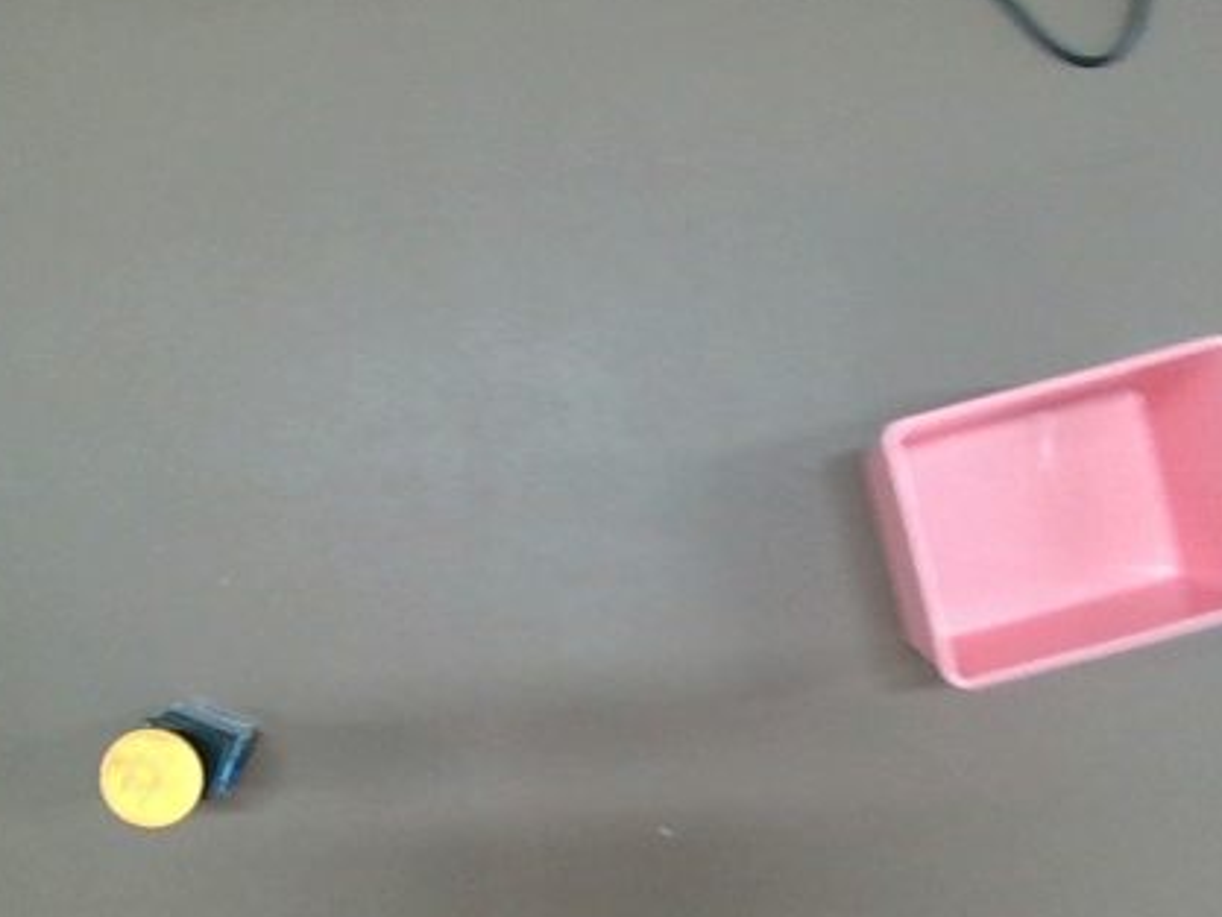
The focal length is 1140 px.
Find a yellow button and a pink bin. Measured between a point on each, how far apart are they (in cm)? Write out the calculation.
Yellow button: pixel (147, 771), depth ≈ 43.6 cm
Pink bin: pixel (1091, 514), depth ≈ 51.0 cm
Difference in the image plane ≈ 41.1 cm
Depth difference = 51.0 - 43.6 = 7.4 cm
Total distance = sqrt(difference in the image plane^2 + depth difference^2) = sqrt(41.1^2 + 7.4^2) = 41.8 cm
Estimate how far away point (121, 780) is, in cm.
43.5
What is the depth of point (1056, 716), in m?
0.52
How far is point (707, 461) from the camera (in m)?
0.51
